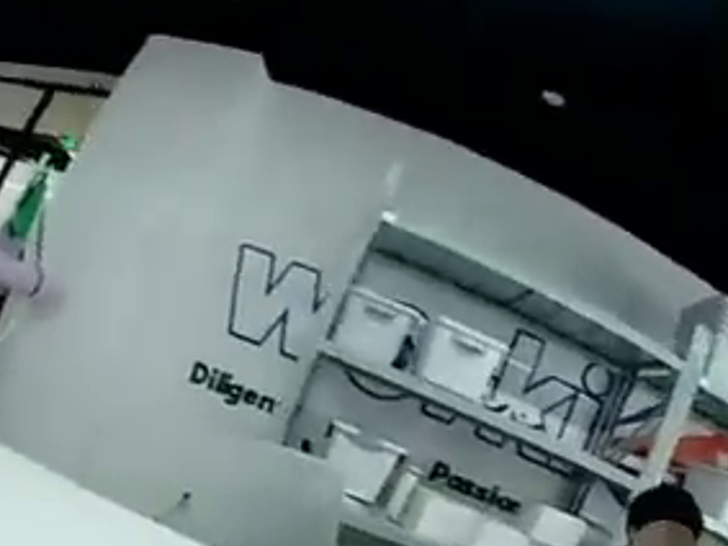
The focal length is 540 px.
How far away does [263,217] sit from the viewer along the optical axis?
2776mm

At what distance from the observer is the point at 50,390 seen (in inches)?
97.28

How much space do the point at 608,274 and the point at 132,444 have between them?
2772 mm

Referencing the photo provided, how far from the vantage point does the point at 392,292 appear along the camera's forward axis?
2228 millimetres

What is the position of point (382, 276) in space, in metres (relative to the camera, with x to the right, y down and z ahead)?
(0.073, 0.016, 2.231)

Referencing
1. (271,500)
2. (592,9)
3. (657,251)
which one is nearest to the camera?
(271,500)

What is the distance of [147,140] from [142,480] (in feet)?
5.911

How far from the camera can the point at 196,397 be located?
2.582 metres

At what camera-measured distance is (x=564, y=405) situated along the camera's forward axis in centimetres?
256.3

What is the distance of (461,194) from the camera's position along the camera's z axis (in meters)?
2.925

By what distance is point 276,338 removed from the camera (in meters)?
2.681

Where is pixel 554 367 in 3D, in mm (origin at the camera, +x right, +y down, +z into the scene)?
(959, 442, 2585)

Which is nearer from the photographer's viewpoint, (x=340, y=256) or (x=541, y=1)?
(x=541, y=1)

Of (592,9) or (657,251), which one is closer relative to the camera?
(592,9)

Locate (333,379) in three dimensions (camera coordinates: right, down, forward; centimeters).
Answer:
(-13.3, 45.6, 228.6)

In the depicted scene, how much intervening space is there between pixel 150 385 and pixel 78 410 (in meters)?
0.431

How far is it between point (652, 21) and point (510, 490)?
226.1 cm

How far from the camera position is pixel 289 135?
2.863 metres

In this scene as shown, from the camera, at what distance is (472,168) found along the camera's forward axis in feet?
9.717

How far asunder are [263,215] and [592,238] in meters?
1.824

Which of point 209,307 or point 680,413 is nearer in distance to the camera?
point 680,413

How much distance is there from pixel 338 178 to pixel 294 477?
1.803 m

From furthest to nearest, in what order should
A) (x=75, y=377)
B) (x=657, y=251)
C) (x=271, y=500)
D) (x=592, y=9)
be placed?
(x=657, y=251)
(x=75, y=377)
(x=592, y=9)
(x=271, y=500)
